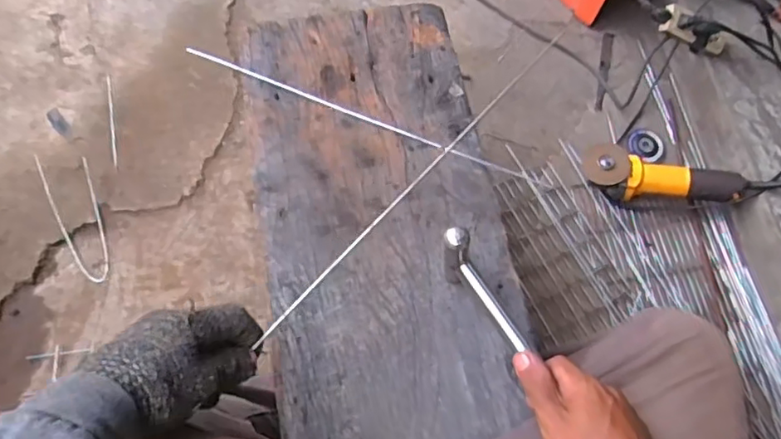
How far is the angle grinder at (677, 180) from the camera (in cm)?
104.3
